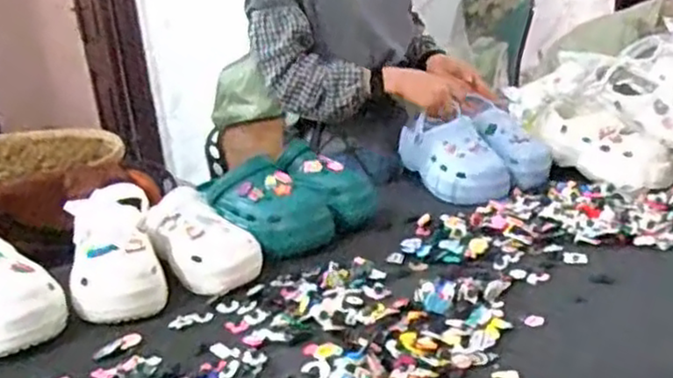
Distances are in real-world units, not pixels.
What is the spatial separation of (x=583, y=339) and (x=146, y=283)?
528 millimetres

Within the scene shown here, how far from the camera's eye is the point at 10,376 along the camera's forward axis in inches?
32.02

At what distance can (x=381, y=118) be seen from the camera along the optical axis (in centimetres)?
137.0

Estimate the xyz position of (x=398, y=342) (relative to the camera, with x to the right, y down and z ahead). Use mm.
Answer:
(65, 160, 723)

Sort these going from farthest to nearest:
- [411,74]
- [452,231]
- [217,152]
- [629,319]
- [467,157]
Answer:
[217,152] → [411,74] → [467,157] → [452,231] → [629,319]

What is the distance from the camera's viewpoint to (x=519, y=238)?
1008mm

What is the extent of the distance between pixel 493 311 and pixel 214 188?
522 millimetres

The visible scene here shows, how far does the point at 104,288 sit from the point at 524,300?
51.0 centimetres

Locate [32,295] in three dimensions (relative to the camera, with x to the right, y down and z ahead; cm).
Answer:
(-35.1, 12.5, 83.7)

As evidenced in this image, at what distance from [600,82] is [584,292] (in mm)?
604

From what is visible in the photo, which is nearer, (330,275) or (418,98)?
(330,275)

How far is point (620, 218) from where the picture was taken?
102.1 cm

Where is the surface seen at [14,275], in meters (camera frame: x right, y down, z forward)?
(-0.369, 0.101, 0.834)

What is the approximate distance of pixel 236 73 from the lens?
2.811 meters

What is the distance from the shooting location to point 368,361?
70.6 cm

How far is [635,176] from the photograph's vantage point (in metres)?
1.177

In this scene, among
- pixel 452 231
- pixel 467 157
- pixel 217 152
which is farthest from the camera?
pixel 217 152

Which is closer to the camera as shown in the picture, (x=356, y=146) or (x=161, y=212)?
(x=161, y=212)

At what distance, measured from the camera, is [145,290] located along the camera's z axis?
0.883m

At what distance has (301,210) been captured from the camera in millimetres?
1029

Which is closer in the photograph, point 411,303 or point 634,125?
point 411,303

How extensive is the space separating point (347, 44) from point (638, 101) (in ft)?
1.828

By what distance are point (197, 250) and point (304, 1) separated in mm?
589
